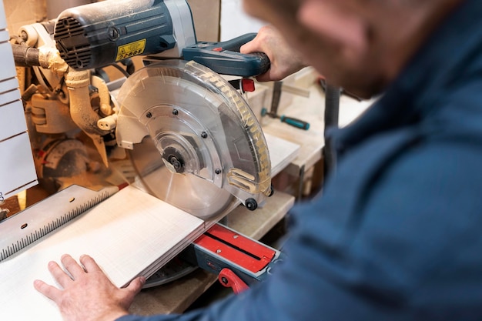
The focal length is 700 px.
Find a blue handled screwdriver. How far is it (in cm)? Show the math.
Pixel: (287, 119)
Opposite edges: (261, 111), (309, 127)
Size in the image = √((309 − 261)² + (127 − 111)²) = 51 px
Actual size ≈ 15.6 cm
Distance from the camera = focal length × actual size ÷ size in the image = 700 × 15.6 ÷ 51 = 214.1 cm
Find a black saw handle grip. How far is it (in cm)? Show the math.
Pixel: (229, 57)
Opposite edges: (182, 50), (270, 63)
Size in the image = √((270 − 182)² + (63 − 50)²) = 89 px
Actual size ≈ 17.8 cm
Distance from the camera = focal length × actual size ÷ size in the image = 700 × 17.8 ÷ 89 = 140.0 cm
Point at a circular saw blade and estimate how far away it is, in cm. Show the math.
Pixel: (192, 138)
Opposite edges: (133, 75), (256, 201)
Size in the image = √((256 − 133)² + (201 − 75)²) = 176 px
Actual size ≈ 36.2 cm
Distance from the camera = focal length × actual size ÷ size in the image = 700 × 36.2 ÷ 176 = 144.0 cm
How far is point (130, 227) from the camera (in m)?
1.50
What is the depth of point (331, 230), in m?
0.88
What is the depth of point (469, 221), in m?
0.86
